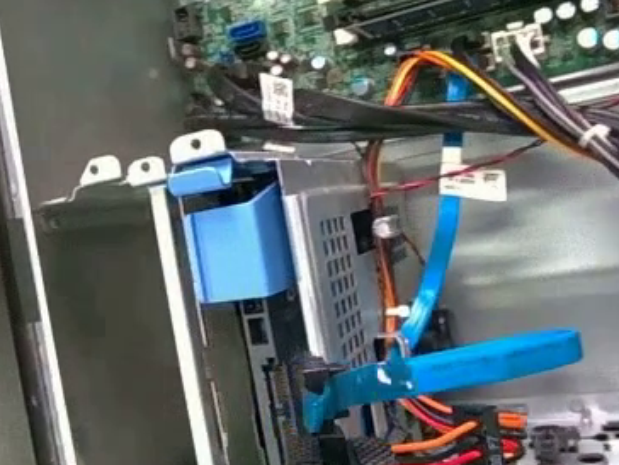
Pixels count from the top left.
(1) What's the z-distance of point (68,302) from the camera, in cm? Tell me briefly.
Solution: Maybe 24.2 centimetres.
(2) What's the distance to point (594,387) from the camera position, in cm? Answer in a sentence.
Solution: That's 30.9 centimetres.
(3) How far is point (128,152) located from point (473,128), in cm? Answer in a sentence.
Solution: My estimate is 14.0 centimetres.
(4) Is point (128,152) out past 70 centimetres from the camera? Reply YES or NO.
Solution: NO
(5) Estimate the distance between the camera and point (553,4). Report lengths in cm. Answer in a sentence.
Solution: It's roughly 27.6 centimetres from the lens.
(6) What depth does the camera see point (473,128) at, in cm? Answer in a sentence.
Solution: I'd estimate 24.8 centimetres.
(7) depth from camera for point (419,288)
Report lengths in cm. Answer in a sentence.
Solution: It's roughly 26.2 centimetres from the lens.
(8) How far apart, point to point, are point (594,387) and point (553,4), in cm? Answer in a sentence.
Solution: I'd say 16.9 centimetres.
